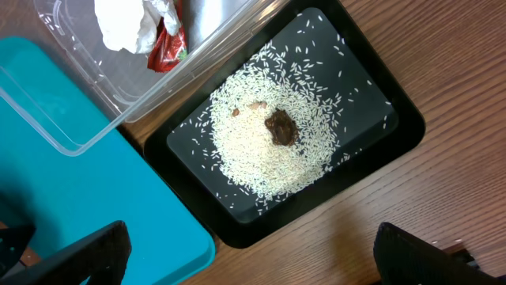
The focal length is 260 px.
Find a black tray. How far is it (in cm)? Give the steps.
Position in the image: (376, 145)
Endpoints: (228, 61), (328, 198)
Size in pixels = sqrt((328 - 228)^2 + (198 - 61)^2) = 170 px
True size ≈ 19.7 cm
Distance from the camera = focal length * true size / size in pixels = 260 * 19.7 / 170 = 30.1 cm
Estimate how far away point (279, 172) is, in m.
0.331
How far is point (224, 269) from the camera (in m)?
0.407
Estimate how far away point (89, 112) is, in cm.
35.0
